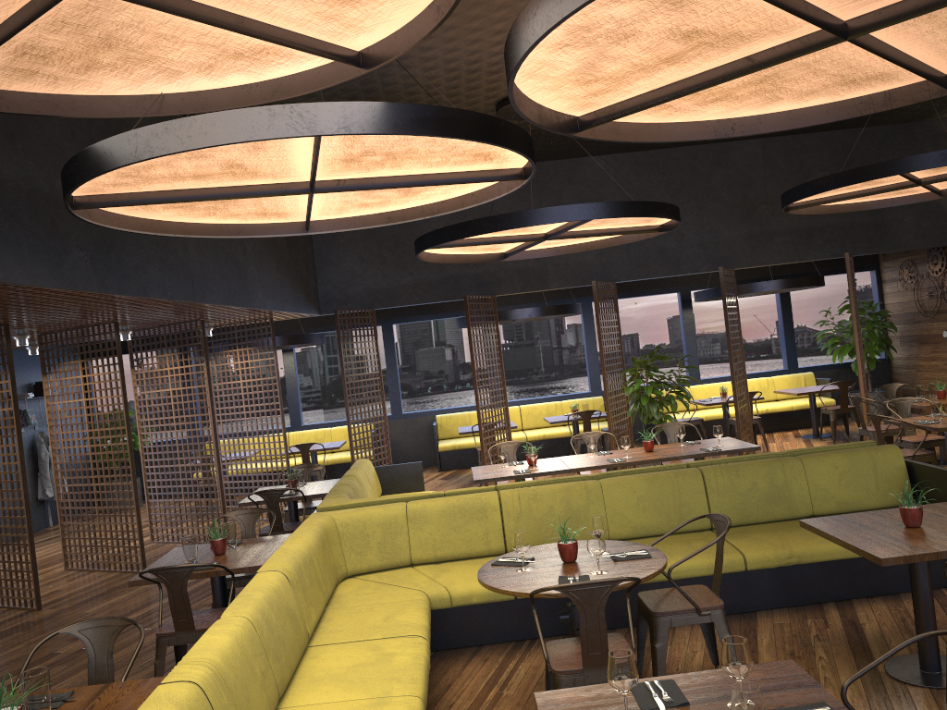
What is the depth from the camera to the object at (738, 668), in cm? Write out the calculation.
Opposite edges: (737, 635), (739, 709)
Physical size parallel to the image plane ≈ 23.2 cm
Size in pixels = √((739 - 737)² + (709 - 635)²) = 74 px
Focal length ≈ 820 px
Distance = focal length × physical size / size in pixels = 820 × 23.2 / 74 = 257.1 cm
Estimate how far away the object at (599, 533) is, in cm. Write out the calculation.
Opposite edges: (600, 515), (597, 556)
Physical size parallel to the image plane ≈ 22.9 cm
Size in pixels = √((600 - 597)² + (556 - 515)²) = 41 px
Distance = focal length × physical size / size in pixels = 820 × 22.9 / 41 = 458.0 cm
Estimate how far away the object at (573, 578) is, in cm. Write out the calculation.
Opposite edges: (558, 580), (590, 577)
Physical size parallel to the image plane ≈ 15.8 cm
Size in pixels = √((590 - 558)² + (580 - 577)²) = 32 px
Distance = focal length × physical size / size in pixels = 820 × 15.8 / 32 = 404.9 cm
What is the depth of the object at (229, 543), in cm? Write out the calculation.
Opposite edges: (210, 542), (246, 542)
Physical size parallel to the image plane ≈ 26.5 cm
Size in pixels = 246 - 210 = 36 px
Distance = focal length × physical size / size in pixels = 820 × 26.5 / 36 = 603.6 cm
